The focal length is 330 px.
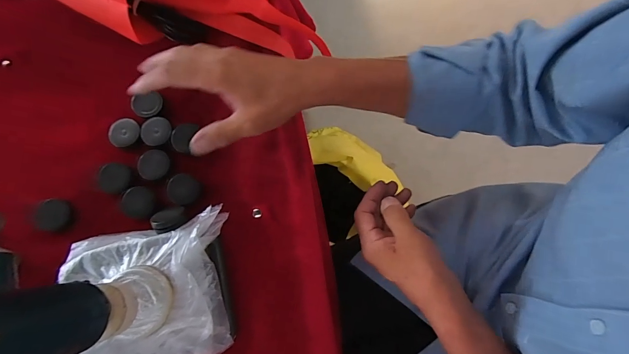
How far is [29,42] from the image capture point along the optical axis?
1.255ft

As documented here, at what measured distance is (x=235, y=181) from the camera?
0.339m

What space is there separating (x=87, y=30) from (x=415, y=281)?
1.475ft

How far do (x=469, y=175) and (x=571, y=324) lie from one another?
84.5 centimetres

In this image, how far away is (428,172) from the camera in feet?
3.552

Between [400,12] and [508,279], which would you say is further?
[400,12]

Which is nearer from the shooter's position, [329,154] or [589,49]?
[589,49]

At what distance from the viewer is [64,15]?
0.382 metres

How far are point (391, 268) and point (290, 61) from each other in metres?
0.217

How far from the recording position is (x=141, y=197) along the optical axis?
331mm

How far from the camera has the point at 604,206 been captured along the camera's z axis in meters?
0.262

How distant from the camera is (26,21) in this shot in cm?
38.8

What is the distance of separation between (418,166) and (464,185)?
15.6 centimetres

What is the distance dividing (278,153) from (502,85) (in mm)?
228

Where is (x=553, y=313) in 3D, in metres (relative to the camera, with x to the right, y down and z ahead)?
(0.208, 0.119, 0.286)

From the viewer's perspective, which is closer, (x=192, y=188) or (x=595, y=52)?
(x=595, y=52)

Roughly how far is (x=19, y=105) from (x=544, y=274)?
1.881ft

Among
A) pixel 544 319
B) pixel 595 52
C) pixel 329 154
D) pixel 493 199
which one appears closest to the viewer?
pixel 595 52

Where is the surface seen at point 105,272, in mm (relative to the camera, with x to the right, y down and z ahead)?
(-188, 86, 294)

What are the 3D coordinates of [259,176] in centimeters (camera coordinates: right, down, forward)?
(-5.7, 0.0, 34.1)

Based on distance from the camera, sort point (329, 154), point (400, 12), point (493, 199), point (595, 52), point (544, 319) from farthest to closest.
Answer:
point (400, 12) → point (329, 154) → point (493, 199) → point (544, 319) → point (595, 52)

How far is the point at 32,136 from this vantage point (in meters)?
0.355

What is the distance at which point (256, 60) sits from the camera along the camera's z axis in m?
0.291
